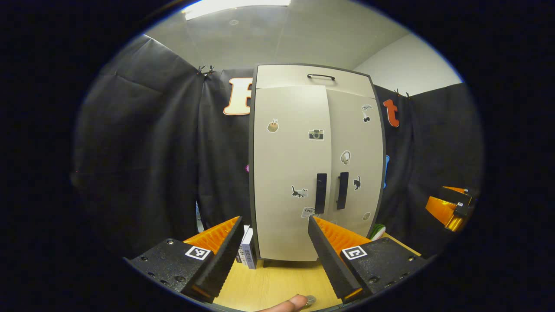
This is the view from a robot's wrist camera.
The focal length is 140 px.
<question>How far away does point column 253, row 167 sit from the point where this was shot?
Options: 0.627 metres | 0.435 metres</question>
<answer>0.435 metres</answer>
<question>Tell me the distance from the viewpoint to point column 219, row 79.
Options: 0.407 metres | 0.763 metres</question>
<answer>0.763 metres</answer>
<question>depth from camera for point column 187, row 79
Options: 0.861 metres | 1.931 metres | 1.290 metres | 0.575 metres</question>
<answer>0.575 metres</answer>
